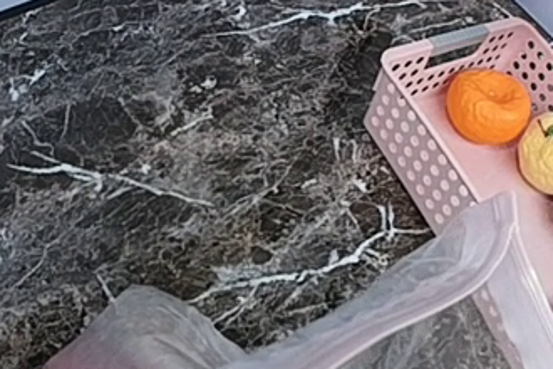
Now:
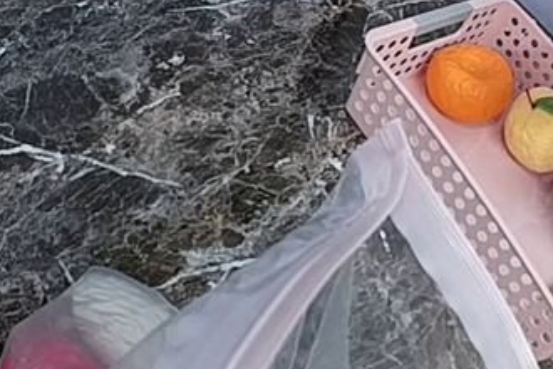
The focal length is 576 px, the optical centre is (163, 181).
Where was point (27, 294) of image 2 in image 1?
[67, 306]
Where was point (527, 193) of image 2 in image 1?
[536, 212]
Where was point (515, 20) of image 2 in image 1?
[531, 44]
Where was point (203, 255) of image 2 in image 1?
[233, 271]
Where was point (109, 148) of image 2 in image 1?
[145, 168]
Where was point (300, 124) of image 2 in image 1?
[326, 147]
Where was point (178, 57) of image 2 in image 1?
[210, 81]
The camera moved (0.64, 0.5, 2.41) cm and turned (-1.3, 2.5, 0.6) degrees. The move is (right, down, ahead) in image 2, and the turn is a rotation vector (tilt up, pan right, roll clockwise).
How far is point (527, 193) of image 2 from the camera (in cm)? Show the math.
Same point in image 1: (536, 212)
Lens distortion: too large to triangulate
Depth ≈ 45.2 cm
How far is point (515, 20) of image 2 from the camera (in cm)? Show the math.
Same point in image 1: (531, 44)
Lens distortion: too large to triangulate
Depth ≈ 47.4 cm
